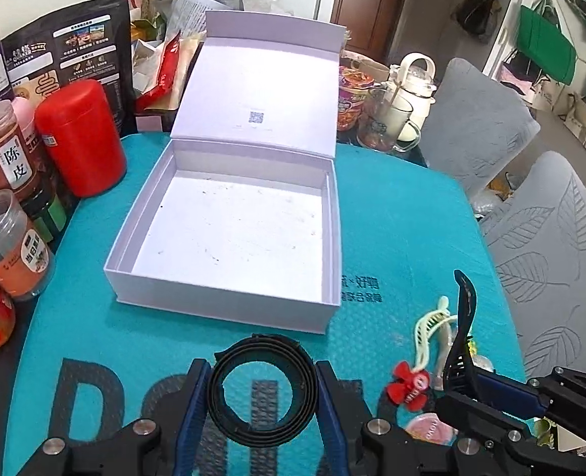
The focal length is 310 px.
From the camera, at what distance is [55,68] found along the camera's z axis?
0.296m

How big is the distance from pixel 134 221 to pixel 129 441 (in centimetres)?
28.7

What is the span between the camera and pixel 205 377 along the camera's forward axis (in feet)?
0.330

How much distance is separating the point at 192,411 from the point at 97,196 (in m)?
0.403

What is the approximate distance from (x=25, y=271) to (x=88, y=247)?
9.1 centimetres

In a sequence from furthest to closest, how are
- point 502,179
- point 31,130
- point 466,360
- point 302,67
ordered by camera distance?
point 502,179, point 302,67, point 31,130, point 466,360

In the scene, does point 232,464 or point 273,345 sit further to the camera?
point 232,464

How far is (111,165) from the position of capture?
0.371 meters

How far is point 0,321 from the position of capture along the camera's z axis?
0.212 meters

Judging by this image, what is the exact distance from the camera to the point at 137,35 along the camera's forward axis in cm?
50.3

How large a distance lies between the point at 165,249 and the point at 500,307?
46.0 centimetres

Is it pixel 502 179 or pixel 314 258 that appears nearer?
pixel 314 258

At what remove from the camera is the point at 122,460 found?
0.051 meters

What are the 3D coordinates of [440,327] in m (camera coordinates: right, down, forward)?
(0.174, 0.097, 0.321)

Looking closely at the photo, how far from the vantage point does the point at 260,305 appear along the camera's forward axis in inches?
10.58

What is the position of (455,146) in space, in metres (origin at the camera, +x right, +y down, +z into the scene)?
(0.453, -0.267, 0.756)

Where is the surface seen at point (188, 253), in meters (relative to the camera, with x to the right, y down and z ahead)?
(-0.118, 0.016, 0.335)

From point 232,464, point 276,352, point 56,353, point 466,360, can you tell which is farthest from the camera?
point 56,353

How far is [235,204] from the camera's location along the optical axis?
1.301ft

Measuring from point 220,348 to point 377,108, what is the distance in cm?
46.2

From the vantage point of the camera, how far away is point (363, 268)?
1.216 ft

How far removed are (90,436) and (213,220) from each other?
28.0 centimetres

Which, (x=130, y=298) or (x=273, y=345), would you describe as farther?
(x=130, y=298)
